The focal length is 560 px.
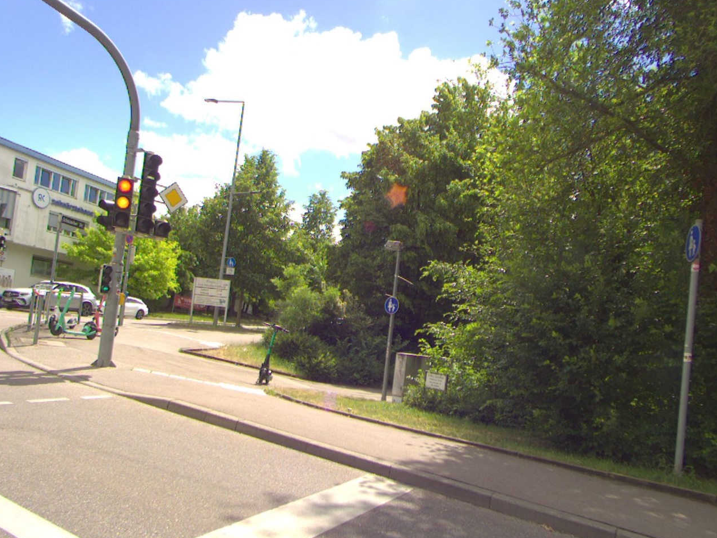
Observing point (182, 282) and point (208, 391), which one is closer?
point (208, 391)

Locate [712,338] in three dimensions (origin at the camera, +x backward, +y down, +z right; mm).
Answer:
(-7257, 868, 4527)

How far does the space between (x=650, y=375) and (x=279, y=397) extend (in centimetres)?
570

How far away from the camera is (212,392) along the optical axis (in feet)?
28.2

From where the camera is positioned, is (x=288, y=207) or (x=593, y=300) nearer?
(x=593, y=300)

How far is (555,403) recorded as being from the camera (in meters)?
8.09

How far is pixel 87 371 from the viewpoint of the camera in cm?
874

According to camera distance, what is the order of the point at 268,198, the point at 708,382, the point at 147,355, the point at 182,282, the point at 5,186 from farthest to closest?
the point at 182,282
the point at 5,186
the point at 268,198
the point at 147,355
the point at 708,382

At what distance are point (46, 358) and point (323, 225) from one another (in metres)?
26.6

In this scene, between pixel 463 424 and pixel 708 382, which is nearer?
pixel 708 382

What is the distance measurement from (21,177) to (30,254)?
18.5 feet

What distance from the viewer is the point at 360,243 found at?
2684 centimetres

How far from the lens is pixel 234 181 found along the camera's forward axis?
25769 mm

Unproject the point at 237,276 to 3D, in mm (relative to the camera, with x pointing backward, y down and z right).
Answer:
(-26321, 355, -5714)

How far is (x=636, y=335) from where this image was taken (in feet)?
25.2

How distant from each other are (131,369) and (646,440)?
26.2 feet

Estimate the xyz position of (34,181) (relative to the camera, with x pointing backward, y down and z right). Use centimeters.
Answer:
(-4112, -618, -2394)

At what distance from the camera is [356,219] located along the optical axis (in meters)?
27.8

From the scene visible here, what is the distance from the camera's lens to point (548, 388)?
26.0ft

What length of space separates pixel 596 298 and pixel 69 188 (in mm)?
45540

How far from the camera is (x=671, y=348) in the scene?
7.31 metres

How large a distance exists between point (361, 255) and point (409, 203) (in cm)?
314

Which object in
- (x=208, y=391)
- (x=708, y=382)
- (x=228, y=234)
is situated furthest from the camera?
(x=228, y=234)
